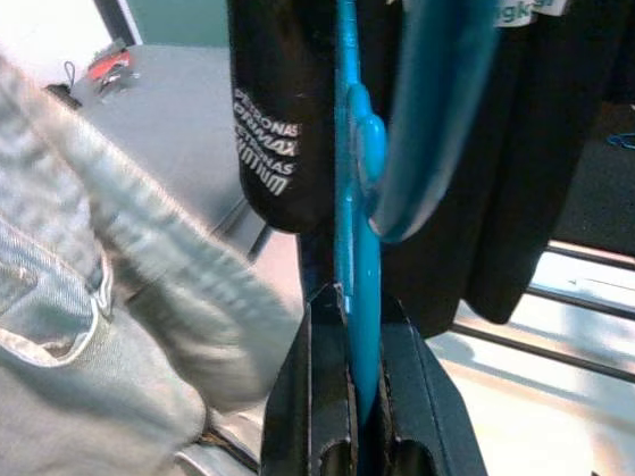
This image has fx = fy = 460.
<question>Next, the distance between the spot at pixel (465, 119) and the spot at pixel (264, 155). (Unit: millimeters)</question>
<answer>319</answer>
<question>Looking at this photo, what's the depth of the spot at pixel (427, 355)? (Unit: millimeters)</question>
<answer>78</answer>
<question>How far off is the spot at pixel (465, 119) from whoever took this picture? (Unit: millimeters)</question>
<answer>62</answer>
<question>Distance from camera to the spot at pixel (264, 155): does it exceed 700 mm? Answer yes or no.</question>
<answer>No</answer>
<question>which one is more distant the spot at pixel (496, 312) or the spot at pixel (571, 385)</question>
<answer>spot at pixel (571, 385)</answer>
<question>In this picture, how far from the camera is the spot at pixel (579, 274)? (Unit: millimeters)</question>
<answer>941</answer>
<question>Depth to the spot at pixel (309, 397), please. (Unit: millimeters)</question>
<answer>69</answer>
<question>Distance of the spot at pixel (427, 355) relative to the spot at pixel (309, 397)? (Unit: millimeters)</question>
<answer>22</answer>
